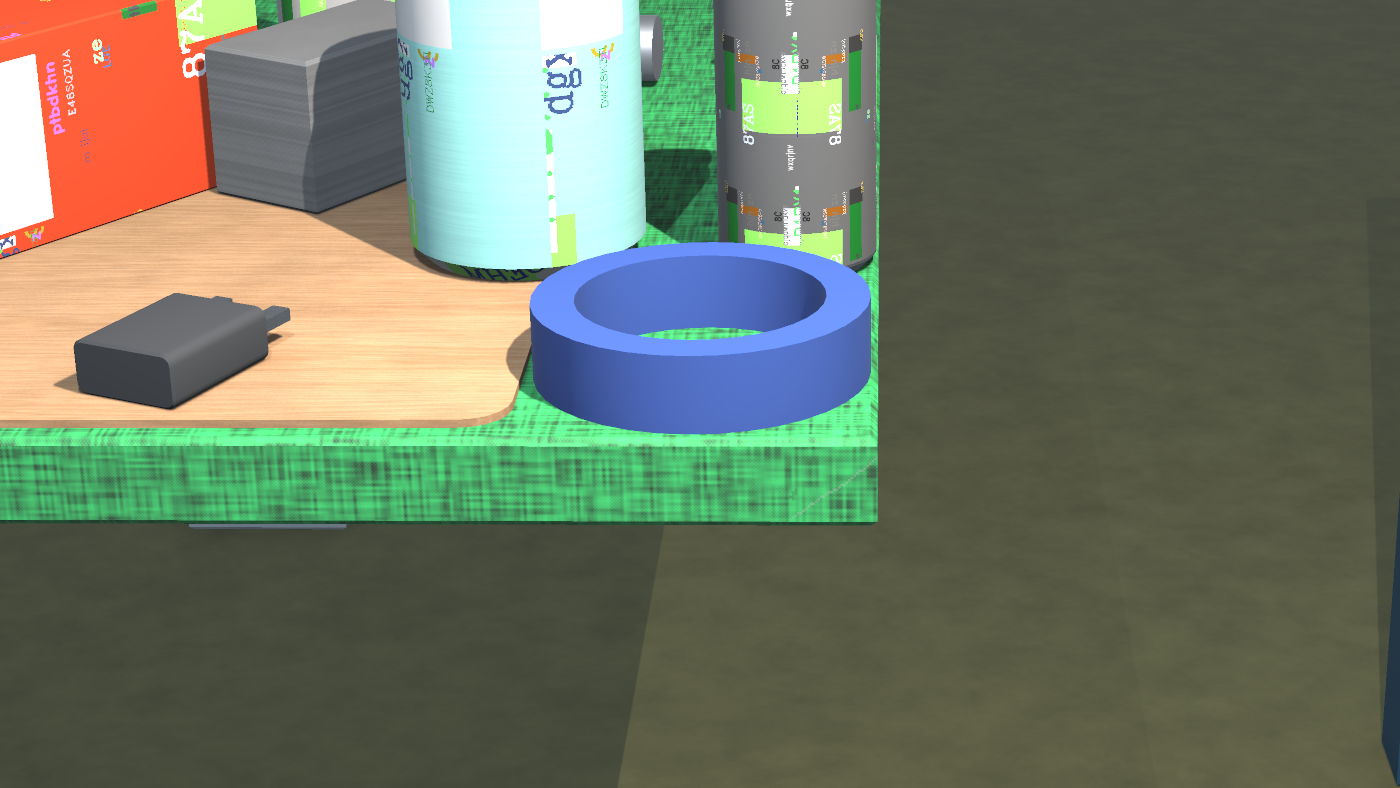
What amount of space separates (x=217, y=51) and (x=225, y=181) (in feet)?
0.160

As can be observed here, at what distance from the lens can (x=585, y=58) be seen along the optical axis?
0.897 m

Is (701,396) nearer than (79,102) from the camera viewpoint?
Yes

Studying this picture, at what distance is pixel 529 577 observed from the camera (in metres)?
2.886

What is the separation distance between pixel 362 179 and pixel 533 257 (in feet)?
0.400

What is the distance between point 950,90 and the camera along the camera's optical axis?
15.104 feet

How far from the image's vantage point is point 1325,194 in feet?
13.220

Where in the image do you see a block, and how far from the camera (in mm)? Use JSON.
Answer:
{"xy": [309, 108], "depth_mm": 980}

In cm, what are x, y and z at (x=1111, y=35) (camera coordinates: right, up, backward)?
(72.4, 63.0, -491.6)

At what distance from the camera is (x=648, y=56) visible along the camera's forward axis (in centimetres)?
114.0

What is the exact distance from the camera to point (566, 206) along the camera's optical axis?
2.987 feet

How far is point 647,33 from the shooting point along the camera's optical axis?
114.0 centimetres

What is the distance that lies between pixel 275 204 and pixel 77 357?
18.6 centimetres

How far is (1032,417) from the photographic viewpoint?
10.698ft

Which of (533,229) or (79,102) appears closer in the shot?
(533,229)

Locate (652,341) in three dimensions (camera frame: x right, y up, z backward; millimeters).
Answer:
(-14, 15, -804)

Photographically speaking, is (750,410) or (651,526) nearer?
(750,410)

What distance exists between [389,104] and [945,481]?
6.964ft
